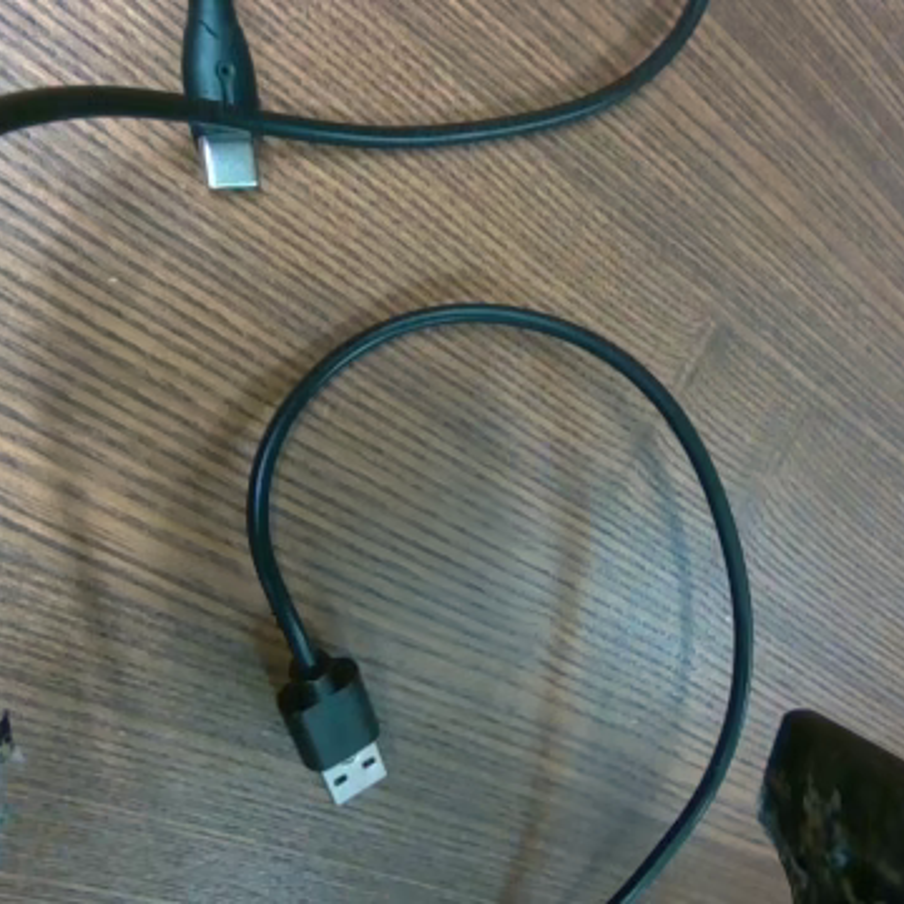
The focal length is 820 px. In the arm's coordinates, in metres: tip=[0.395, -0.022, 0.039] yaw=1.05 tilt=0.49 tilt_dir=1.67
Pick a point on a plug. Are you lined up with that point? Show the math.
Plug: pixel (325, 704)
Going straight down, the gripper lands at: (272, 605)
Offset right in the picture: about 0.008 m
Offset up in the picture: about -0.018 m
Picture right, in the arm's axes = (cos(yaw), sin(yaw)) = (cos(1.05), sin(1.05)) = (0.498, 0.867)
Picture up, in the arm's axes = (-sin(yaw), cos(yaw)) = (-0.867, 0.498)
Move = offset right * picture right + offset up * picture up = 0.008 * (0.498, 0.867) + (-0.018) * (-0.867, 0.498) = (0.020, -0.002) m
Goal = tip + move = (0.395, -0.022) + (0.020, -0.002) = (0.415, -0.024) m
Distance to move = sqrt(0.020^2 + (-0.002)^2) = 0.02010 m
Lined up (within 0.02 m)? 0.02010 >= 0.02, so no
